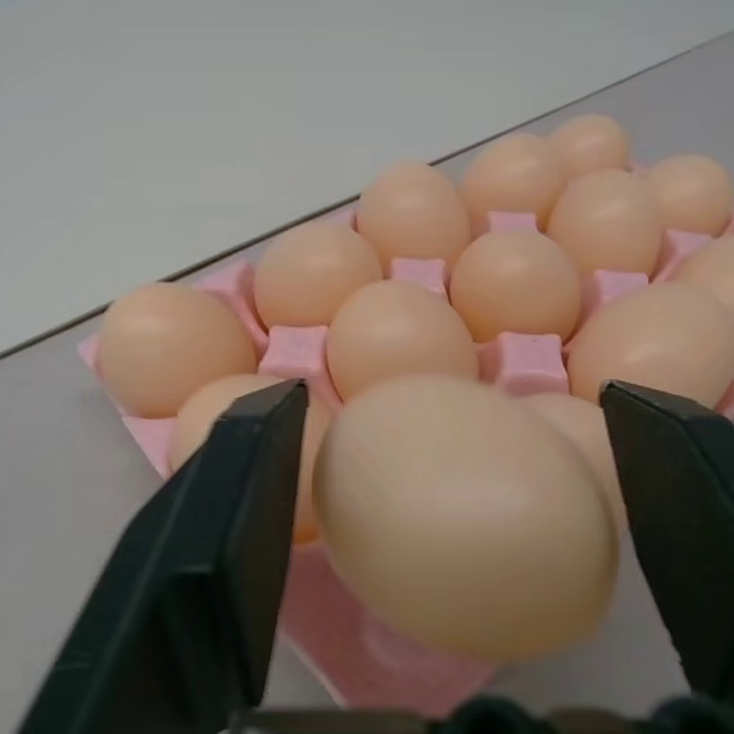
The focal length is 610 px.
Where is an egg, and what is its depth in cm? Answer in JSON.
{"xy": [467, 526], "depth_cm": 7.9}
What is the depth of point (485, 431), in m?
0.088
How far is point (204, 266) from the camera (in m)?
0.226
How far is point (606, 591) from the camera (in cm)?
8.7
